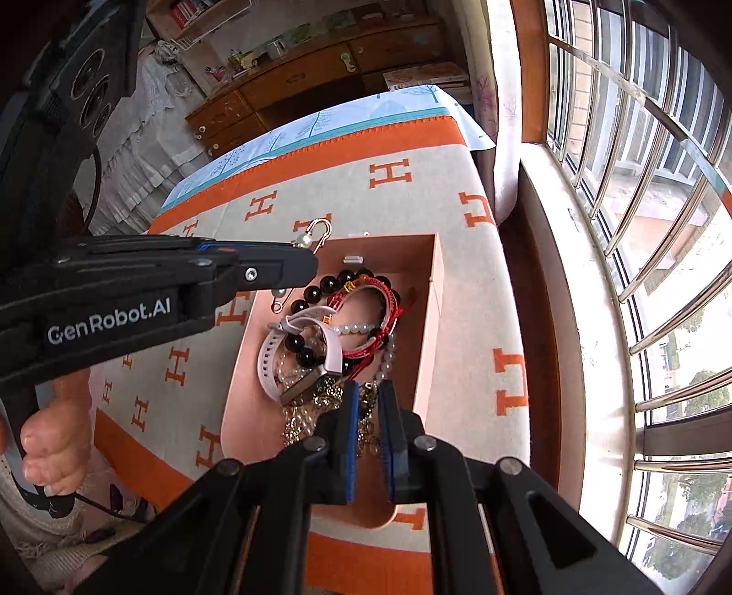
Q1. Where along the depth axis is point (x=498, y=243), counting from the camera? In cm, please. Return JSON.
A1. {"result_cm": 20.6}

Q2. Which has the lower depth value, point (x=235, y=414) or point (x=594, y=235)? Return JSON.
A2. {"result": "point (x=235, y=414)"}

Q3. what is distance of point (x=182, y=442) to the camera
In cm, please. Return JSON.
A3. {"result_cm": 23.0}

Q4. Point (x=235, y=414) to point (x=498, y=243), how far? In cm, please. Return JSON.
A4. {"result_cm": 24.3}

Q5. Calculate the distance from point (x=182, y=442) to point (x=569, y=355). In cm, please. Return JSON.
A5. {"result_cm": 72.3}

